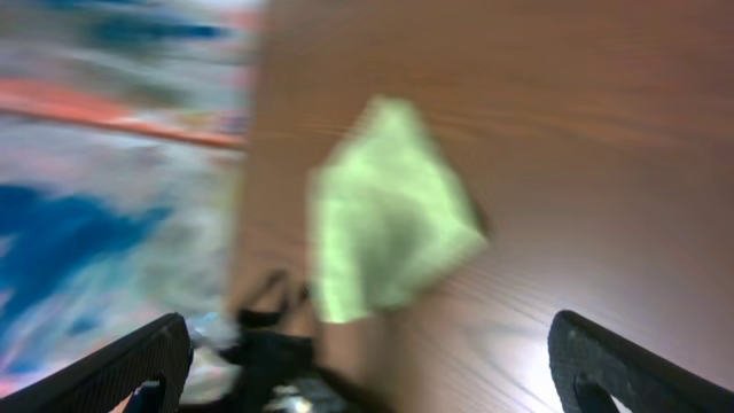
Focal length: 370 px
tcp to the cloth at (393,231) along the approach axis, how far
36.3 cm
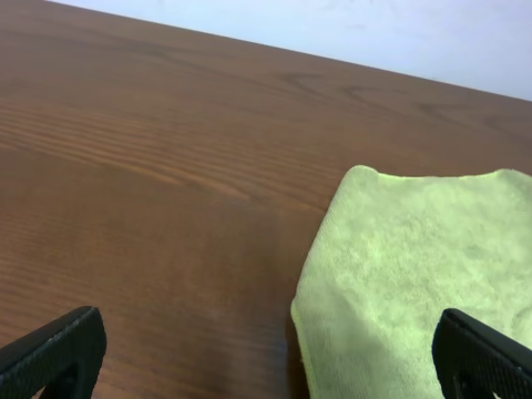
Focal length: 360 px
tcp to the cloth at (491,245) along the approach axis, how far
20.3 cm
